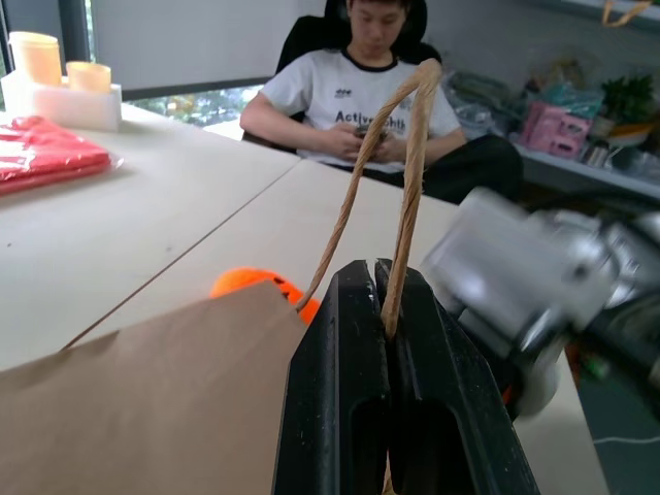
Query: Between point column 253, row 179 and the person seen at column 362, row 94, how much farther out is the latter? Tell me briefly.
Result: Roughly 51.6 cm.
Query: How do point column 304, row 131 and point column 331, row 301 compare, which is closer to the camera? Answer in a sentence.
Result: The nearer one is point column 331, row 301.
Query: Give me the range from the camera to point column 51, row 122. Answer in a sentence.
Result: It's roughly 55.9 cm from the lens.
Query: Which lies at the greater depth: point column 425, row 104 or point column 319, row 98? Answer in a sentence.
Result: That's point column 319, row 98.
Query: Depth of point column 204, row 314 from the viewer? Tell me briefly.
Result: 29.7 cm.
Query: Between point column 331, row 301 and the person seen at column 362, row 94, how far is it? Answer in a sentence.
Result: They're about 112.8 cm apart.
